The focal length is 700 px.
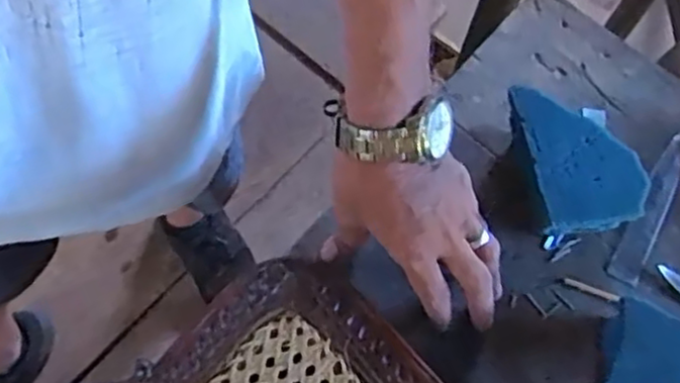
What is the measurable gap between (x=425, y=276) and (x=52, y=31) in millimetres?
273

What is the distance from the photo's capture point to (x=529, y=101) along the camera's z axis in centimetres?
53.7

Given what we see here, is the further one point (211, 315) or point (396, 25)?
point (211, 315)

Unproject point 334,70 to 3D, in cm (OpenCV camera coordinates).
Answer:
(-0.9, -24.3, 139.0)

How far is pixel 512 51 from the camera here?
1.974ft

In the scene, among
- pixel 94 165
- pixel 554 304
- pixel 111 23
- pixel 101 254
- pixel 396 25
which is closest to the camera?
pixel 111 23

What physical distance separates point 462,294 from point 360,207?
104 mm

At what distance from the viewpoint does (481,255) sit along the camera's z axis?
483 millimetres

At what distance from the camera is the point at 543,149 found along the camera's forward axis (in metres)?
0.520

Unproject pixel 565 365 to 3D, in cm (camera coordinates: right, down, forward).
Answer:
(16.6, 12.8, 51.2)

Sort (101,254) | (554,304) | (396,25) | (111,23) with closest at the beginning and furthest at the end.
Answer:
(111,23), (396,25), (554,304), (101,254)

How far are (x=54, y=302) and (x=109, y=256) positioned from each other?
0.114m

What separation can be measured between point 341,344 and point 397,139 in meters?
0.147

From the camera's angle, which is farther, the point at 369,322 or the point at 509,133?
the point at 509,133

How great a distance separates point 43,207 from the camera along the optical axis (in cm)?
52.1

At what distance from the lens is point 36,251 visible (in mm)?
745

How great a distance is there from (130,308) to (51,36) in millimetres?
914

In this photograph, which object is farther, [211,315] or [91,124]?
[211,315]

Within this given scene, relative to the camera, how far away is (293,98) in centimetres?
134.4

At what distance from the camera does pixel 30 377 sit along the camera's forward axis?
1088 mm

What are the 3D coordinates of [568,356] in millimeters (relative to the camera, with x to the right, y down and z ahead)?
(169, 122, 515)

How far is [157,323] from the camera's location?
1.173m

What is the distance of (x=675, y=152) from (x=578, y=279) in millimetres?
145
